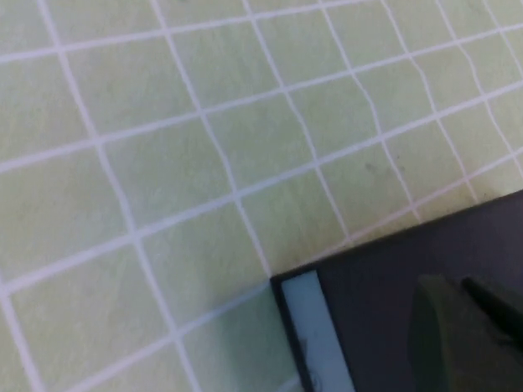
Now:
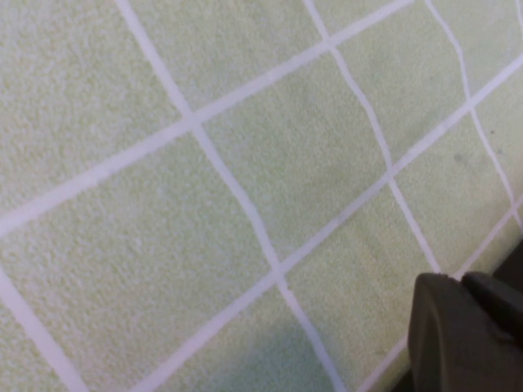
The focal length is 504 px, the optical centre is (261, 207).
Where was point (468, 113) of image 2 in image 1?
[379, 142]
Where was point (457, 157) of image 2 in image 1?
[367, 165]
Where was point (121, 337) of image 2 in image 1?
[149, 200]
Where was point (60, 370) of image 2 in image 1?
[120, 205]
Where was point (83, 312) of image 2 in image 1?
[133, 184]
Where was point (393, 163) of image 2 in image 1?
[318, 158]
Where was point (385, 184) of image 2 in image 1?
[312, 168]
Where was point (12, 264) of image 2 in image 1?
[107, 155]
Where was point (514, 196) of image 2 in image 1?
[412, 198]
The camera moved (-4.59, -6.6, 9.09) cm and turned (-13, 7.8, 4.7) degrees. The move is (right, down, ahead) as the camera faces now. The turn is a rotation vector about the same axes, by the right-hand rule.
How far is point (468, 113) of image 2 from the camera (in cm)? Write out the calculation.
Same point in image 1: (379, 142)
Lens distortion: small
Corrected for the turn = (379, 142) rotated by (13, -7.8, -4.7) degrees = (302, 16)
Parallax in x = 302 - 468 = -166 px
Pixels from centre = 302 - 261 = 41 px
Depth = (focal length × move right - pixels from centre × move ahead) / parallax = (504 × (-4.59) - 41 × 9.09) / (-166) = (-2313.36 - 372.69) / (-166) = -2686.05 / (-166) = 16.2 cm
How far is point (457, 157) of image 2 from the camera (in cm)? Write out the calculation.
Same point in image 1: (367, 165)
Lens distortion: small
Corrected for the turn = (367, 165) rotated by (13, -7.8, -4.7) degrees = (291, 41)
Parallax in x = 291 - 457 = -166 px
Pixels from centre = 291 - 261 = 30 px
Depth = (focal length × move right - pixels from centre × move ahead) / parallax = (504 × (-4.59) - 30 × 9.09) / (-166) = (-2313.36 - 272.7) / (-166) = -2586.06 / (-166) = 15.6 cm
